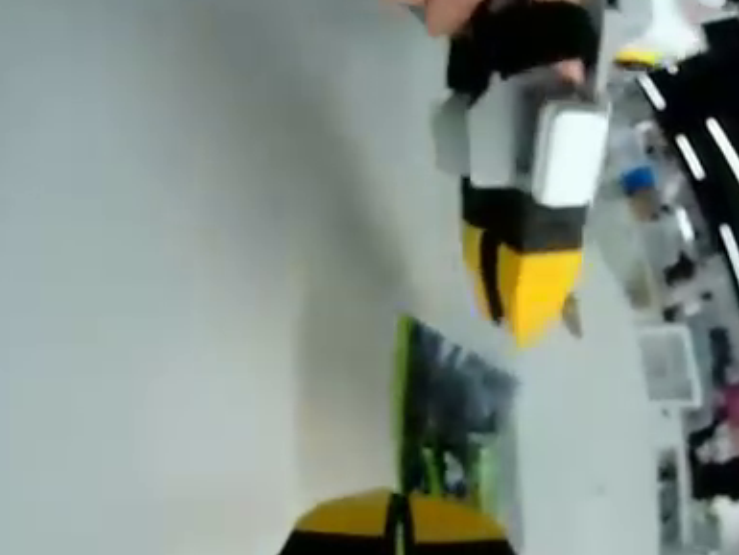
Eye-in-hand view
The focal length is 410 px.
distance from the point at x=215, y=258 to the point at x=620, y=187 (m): 2.855
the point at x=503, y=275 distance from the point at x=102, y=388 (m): 0.141
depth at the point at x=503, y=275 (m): 0.150
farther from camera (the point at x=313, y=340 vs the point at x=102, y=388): point at x=313, y=340
